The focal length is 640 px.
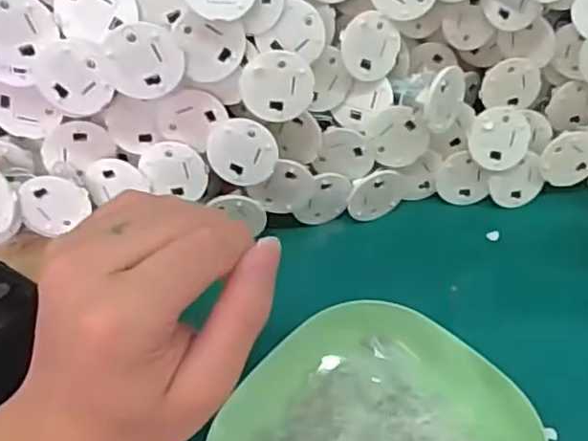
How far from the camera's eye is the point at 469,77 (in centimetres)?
42.0

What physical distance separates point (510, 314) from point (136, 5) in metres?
0.264

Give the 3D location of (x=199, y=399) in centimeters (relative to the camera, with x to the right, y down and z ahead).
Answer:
(-3.4, 6.6, 24.3)

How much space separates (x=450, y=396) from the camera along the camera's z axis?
33.0cm

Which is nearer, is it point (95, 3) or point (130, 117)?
point (95, 3)

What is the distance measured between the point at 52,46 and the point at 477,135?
23.9 centimetres

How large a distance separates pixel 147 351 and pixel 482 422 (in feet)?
0.602

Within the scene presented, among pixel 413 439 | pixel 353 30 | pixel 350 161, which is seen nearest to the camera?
pixel 413 439

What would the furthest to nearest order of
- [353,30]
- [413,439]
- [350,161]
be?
[350,161] → [353,30] → [413,439]

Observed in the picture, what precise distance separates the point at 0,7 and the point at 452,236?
278 mm

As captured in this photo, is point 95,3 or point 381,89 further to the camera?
point 381,89

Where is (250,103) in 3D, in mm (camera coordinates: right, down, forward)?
(-22, -63, 344)

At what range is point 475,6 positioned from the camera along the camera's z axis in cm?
38.4

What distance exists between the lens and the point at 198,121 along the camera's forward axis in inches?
14.24

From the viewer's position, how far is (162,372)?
0.233m

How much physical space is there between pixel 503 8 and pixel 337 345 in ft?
0.725

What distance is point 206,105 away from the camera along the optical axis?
0.356 m

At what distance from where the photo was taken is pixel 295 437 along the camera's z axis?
0.328 metres

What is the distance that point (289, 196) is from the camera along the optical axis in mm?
383

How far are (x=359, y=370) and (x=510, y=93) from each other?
7.73 inches

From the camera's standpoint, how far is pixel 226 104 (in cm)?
36.0

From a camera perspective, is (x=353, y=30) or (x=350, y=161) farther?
(x=350, y=161)

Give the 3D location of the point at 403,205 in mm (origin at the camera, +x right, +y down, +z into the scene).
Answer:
(72, -10, 414)
